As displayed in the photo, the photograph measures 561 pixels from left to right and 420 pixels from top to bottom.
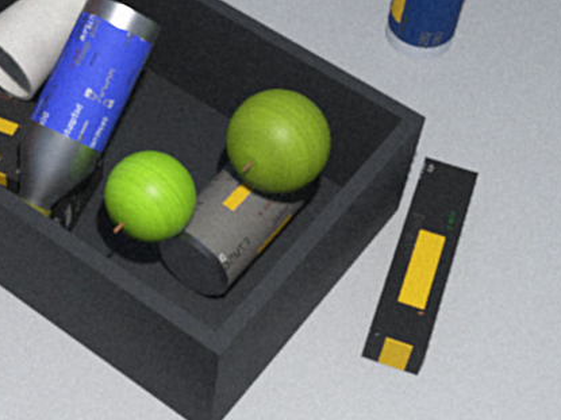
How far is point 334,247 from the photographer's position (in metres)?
0.954

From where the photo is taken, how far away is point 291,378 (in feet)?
3.195

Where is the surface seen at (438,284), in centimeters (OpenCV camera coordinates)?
(11.9, 5.6, 99.2)

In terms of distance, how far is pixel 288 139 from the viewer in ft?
3.049

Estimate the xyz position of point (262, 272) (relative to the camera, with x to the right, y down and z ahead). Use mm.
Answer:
(-14, 49, 1023)

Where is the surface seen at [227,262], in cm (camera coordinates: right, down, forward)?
(-3.9, 3.9, 96.2)

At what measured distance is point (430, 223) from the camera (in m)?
1.025

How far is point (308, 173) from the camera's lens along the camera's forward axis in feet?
3.106

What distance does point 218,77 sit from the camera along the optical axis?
1.080 m

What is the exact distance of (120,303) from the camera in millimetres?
880

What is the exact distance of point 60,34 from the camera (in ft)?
3.247

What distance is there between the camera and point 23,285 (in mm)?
964
